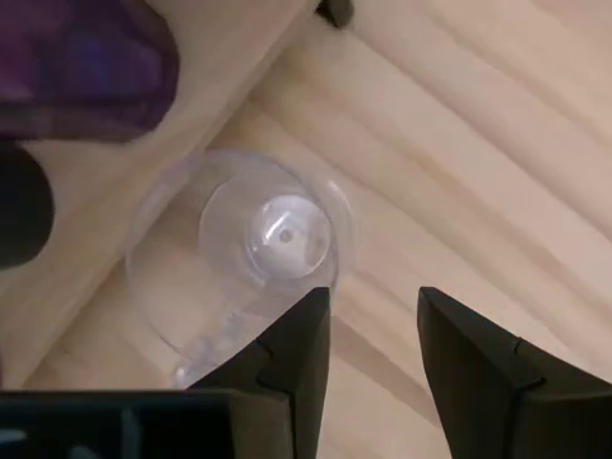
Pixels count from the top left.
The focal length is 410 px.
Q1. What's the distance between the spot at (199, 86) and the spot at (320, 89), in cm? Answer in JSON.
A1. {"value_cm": 6.1}

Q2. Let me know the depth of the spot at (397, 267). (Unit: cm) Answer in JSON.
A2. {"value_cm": 20.9}

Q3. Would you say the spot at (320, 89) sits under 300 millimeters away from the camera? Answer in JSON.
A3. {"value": true}

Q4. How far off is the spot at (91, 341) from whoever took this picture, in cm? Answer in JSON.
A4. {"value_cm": 25.3}

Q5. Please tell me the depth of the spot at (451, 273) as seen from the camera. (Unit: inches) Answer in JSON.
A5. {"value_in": 8.0}

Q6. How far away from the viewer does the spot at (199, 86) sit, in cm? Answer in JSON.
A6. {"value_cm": 17.8}

